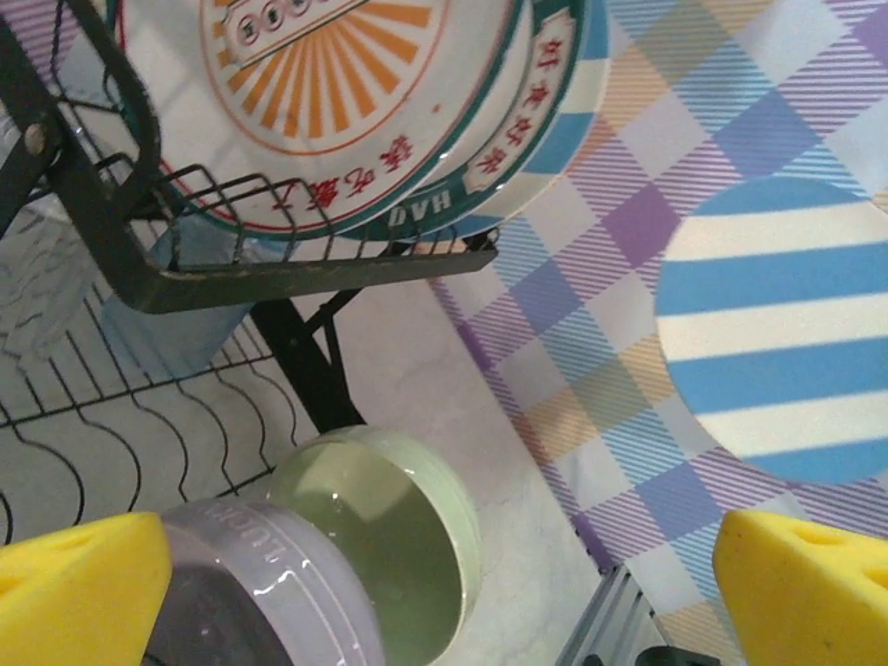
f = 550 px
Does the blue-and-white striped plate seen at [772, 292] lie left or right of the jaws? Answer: right
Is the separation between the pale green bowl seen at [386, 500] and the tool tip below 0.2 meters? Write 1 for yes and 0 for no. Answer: 0
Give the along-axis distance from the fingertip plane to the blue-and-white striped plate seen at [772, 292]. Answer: 10.2 inches
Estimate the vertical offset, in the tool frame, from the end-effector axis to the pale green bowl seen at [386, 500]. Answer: 8.1 inches down
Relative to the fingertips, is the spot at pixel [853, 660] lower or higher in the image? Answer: lower
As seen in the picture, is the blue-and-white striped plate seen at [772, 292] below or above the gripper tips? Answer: above
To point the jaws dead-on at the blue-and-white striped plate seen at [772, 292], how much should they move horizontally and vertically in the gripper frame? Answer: 8.6 inches right, then 2.2 inches down
